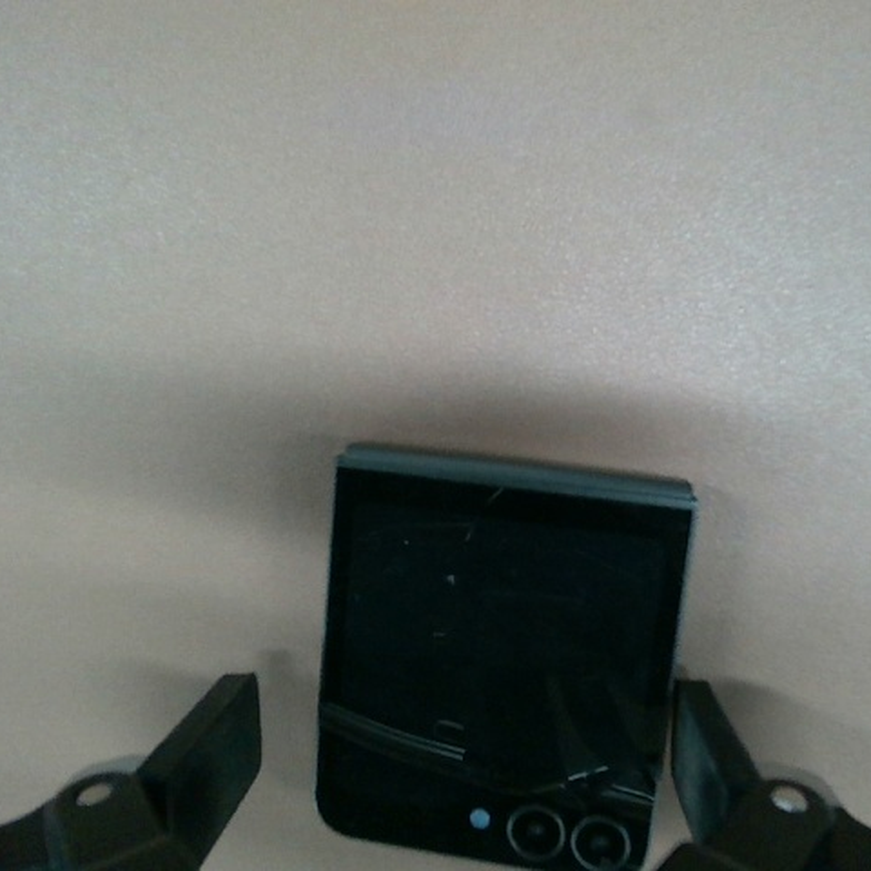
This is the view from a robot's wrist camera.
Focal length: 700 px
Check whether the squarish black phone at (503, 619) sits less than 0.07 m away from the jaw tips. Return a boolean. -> True
